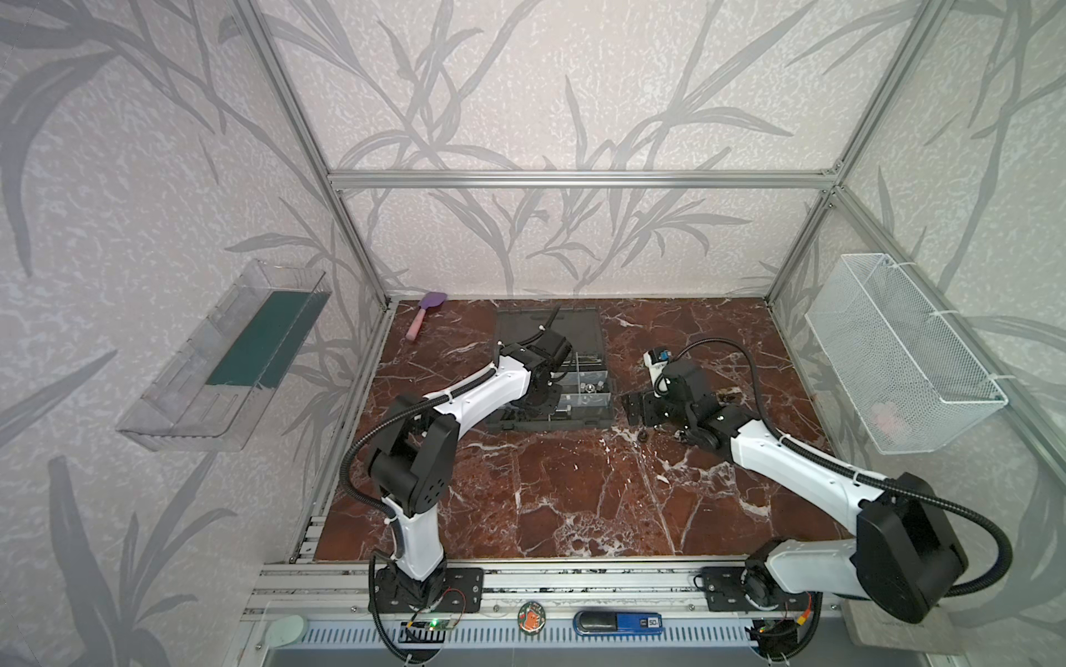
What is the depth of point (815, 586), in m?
0.573
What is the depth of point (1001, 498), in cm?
63.5
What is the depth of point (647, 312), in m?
1.215
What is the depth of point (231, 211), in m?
0.711
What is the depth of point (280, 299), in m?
0.798
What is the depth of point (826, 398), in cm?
105.2
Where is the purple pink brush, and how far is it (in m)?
(433, 298), 1.255 m
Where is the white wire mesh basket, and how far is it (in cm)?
(933, 394), 60.9 cm
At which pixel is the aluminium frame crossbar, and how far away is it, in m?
(792, 180), 0.965 m
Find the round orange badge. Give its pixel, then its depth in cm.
(532, 615), 72.4 cm
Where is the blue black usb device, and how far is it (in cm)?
(591, 621), 67.3 cm
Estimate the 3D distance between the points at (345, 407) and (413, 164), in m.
0.632
